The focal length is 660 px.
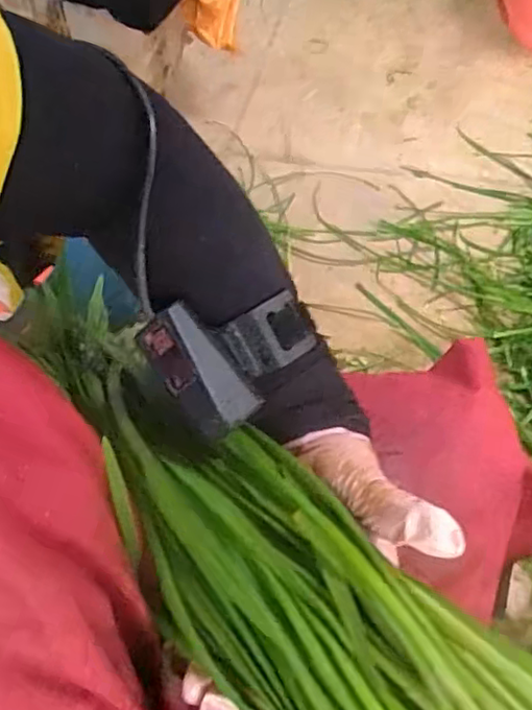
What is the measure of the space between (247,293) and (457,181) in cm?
100.2

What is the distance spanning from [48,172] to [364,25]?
1436 millimetres

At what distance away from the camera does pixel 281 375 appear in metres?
0.357

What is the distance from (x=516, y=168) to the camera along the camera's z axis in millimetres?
1245

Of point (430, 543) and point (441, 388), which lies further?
point (441, 388)

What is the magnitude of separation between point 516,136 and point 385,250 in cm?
40.9

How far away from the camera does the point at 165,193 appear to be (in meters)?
0.352

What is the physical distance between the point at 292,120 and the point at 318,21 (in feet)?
1.261

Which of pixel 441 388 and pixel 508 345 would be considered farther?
pixel 508 345

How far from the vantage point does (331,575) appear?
0.937ft

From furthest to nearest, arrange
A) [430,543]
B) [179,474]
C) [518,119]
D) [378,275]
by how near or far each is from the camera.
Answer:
[518,119]
[378,275]
[179,474]
[430,543]

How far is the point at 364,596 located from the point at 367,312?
2.717ft

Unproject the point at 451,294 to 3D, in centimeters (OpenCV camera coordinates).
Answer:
(30.6, -10.2, 108.4)

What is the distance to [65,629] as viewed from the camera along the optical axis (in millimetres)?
241

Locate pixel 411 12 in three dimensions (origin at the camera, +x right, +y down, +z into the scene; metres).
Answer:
(0.370, -0.872, 1.614)

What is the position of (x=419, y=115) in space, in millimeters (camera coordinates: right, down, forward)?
(331, -518, 1383)

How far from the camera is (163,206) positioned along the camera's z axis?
13.84 inches

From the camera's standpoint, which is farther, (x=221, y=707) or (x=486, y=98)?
(x=486, y=98)

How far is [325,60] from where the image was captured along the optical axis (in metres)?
1.492

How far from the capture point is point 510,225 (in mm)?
1162

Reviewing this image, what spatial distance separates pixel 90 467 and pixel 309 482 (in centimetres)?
10.3

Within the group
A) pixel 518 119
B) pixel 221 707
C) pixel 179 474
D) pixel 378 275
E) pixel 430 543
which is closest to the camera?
pixel 430 543

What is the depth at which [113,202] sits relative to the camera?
0.361 m
